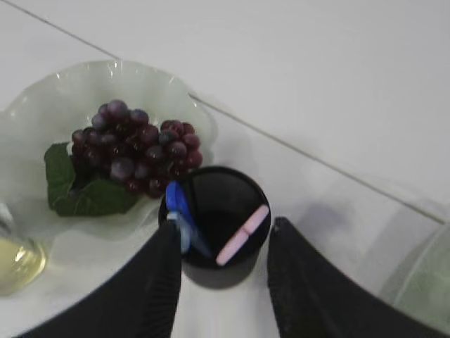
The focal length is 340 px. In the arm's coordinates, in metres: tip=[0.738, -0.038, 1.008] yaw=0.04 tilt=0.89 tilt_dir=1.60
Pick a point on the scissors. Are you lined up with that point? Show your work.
Scissors: pixel (181, 203)
Where the gripper would land if lowered vertically: (218, 281)
Gap right in the image ~ -0.027 m
Gap up in the image ~ 0.050 m
Image right, in the arm's axes = (cos(yaw), sin(yaw)) = (cos(0.04), sin(0.04)) = (0.999, 0.040)
Image up, in the arm's axes = (-sin(yaw), cos(yaw)) = (-0.040, 0.999)
Move = gap right * image right + gap up * image up = -0.027 * (0.999, 0.040) + 0.050 * (-0.040, 0.999) = (-0.029, 0.049) m
Target = tip + move = (0.738, -0.038) + (-0.029, 0.049) = (0.709, 0.011) m
Distance to move = sqrt((-0.029)**2 + 0.049**2) = 0.057 m
Lined up (within 0.02 m)? 0.057 >= 0.02, so no
